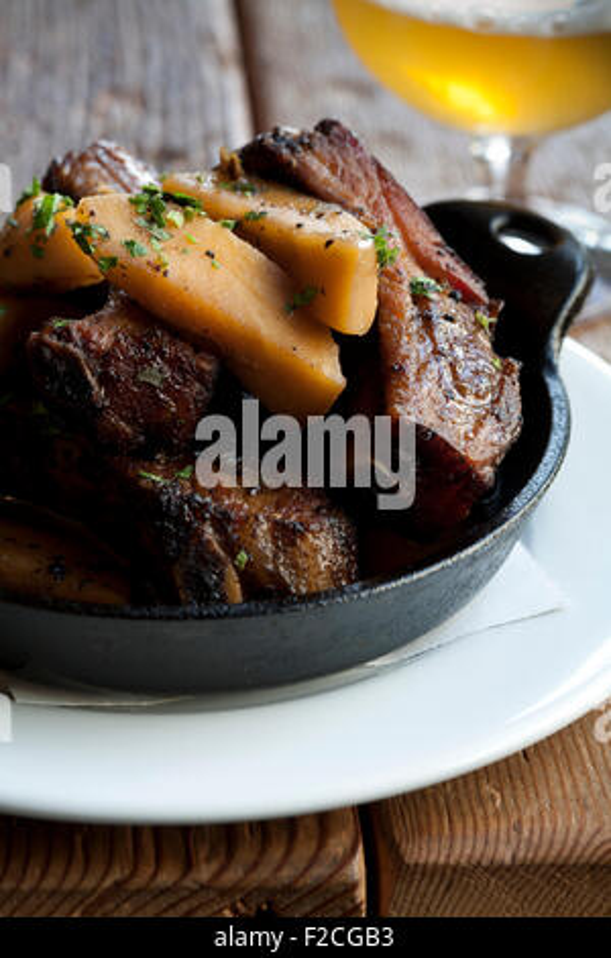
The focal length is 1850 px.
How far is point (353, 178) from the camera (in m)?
0.47
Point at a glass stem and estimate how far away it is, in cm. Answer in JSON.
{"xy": [502, 166], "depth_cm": 69.1}
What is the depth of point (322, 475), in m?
0.44
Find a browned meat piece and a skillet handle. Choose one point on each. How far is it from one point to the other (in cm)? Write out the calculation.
Browned meat piece: pixel (416, 321), depth ≈ 44.9 cm
Skillet handle: pixel (520, 272), depth ≈ 52.2 cm
Difference in the image plane ≈ 3.9 cm
Depth difference = 52.2 − 44.9 = 7.3 cm
Total distance = √(difference in the image plane² + depth difference²) = √(3.9² + 7.3²) = 8.3 cm
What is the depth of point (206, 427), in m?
0.44
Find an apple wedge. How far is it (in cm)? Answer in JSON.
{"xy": [216, 296], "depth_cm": 42.6}
